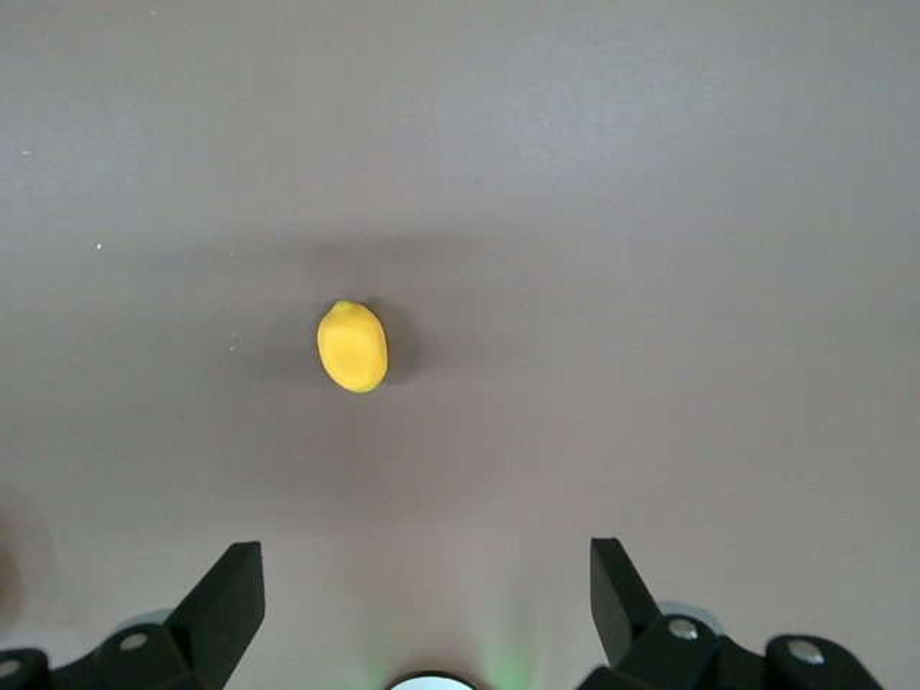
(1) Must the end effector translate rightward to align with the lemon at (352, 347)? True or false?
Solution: false
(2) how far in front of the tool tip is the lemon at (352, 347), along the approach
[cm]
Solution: 35.0 centimeters
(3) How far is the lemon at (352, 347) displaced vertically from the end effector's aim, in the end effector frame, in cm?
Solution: 2.0 centimeters up
